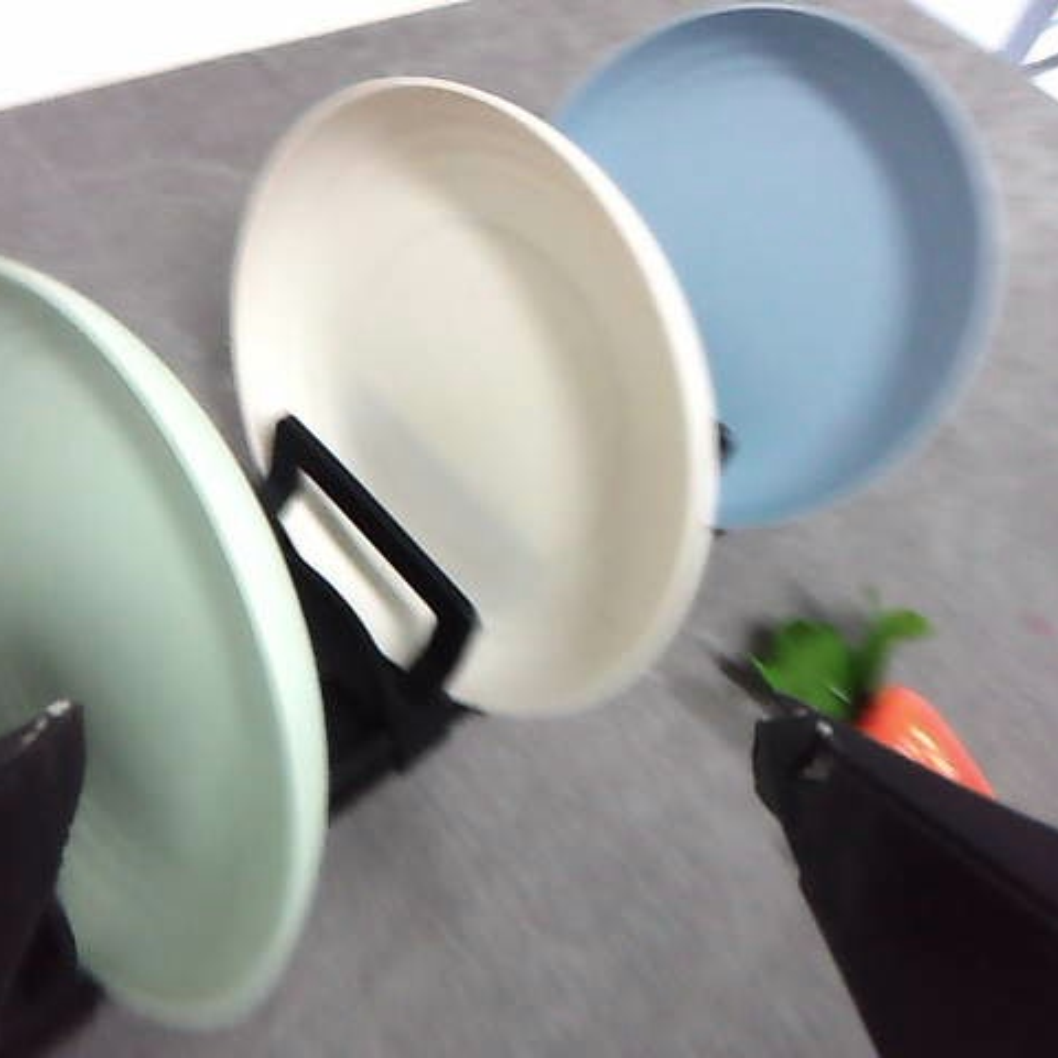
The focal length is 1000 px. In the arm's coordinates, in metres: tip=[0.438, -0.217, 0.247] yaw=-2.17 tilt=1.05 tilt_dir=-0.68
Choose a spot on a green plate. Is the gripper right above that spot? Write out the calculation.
Green plate: pixel (69, 627)
Going straight down, the gripper lands: below the picture
Offset right in the picture ≈ -0.080 m
Offset up in the picture ≈ 0.089 m
Picture right, in the arm's axes = (cos(yaw), sin(yaw)) = (cos(-2.17), sin(-2.17)) = (-0.564, -0.826)
Picture up, in the arm's axes = (-sin(yaw), cos(yaw)) = (0.826, -0.564)
Move = offset right × picture right + offset up × picture up = -0.080 × (-0.564, -0.826) + 0.089 × (0.826, -0.564) = (0.119, 0.016) m
New position = tip + move = (0.438, -0.217) + (0.119, 0.016) = (0.557, -0.201) m
Distance to move = √(0.119² + 0.016²) = 0.120 m
Lined up (within 0.02 m)? 0.120 ≥ 0.02, so no
